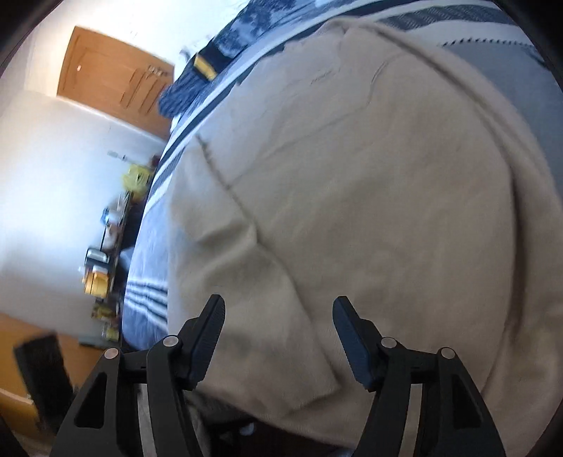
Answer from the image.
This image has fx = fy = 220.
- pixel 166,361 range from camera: 5.8 centimetres.
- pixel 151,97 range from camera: 156.1 centimetres.
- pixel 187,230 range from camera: 26.7 centimetres.
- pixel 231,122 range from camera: 32.6 centimetres.
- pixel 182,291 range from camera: 24.6 centimetres.
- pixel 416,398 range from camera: 7.7 centimetres.
